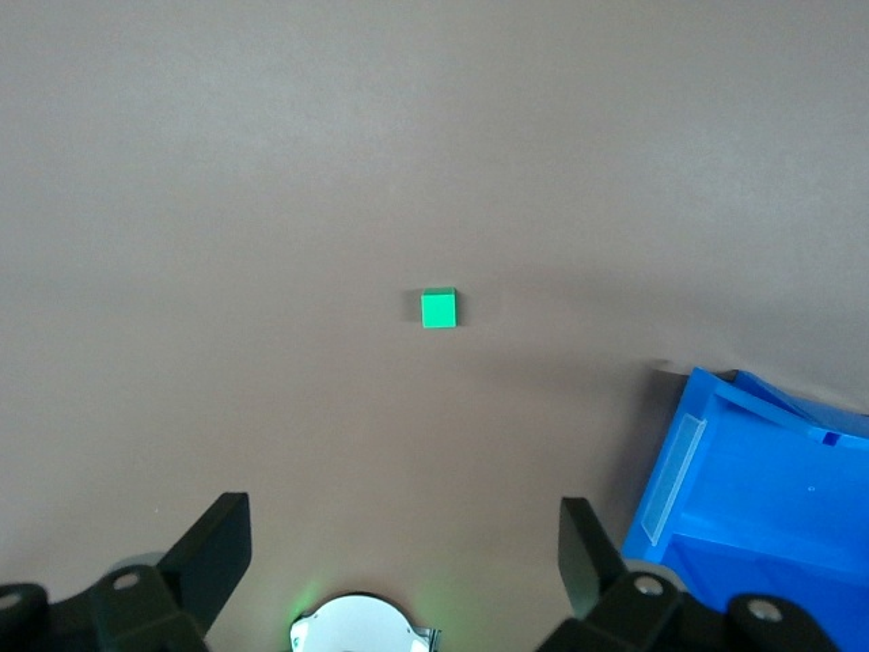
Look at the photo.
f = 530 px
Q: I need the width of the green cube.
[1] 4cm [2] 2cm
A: 1
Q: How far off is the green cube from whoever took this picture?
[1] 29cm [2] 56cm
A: 2
